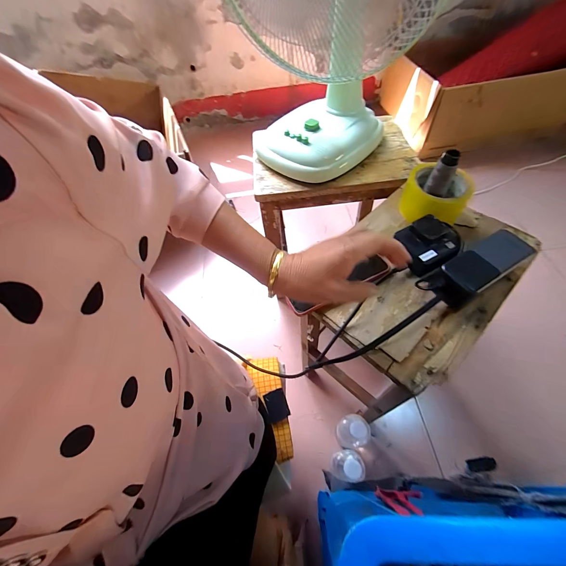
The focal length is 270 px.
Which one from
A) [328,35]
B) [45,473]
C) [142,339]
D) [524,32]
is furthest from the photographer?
[524,32]

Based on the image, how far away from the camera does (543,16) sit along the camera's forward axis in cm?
104.5

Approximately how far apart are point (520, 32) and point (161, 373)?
1741 millimetres

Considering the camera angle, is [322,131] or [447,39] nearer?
[322,131]

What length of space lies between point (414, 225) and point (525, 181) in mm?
1126

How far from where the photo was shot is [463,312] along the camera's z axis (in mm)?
385

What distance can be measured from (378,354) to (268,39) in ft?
2.255

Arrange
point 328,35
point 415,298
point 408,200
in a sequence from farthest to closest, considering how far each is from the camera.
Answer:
point 328,35, point 408,200, point 415,298

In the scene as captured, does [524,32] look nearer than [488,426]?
No

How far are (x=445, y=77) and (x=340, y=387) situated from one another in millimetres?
1449

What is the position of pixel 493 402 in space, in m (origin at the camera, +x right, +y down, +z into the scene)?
(0.541, 0.306, 0.705)

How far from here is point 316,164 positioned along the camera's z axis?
0.543 meters

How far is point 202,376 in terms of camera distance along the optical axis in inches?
12.73

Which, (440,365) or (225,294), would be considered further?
(225,294)

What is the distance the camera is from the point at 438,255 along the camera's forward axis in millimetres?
396

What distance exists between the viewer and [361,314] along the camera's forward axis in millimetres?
384

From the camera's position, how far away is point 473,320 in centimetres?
37.7

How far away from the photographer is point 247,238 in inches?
11.31

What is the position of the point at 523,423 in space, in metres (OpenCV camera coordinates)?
(0.577, 0.337, 0.658)

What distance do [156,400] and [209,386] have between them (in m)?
0.132

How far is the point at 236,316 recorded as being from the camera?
3.632 feet

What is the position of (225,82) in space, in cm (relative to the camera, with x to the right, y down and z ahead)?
(-29.9, -103.5, 141.2)

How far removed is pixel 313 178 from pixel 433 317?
0.346m
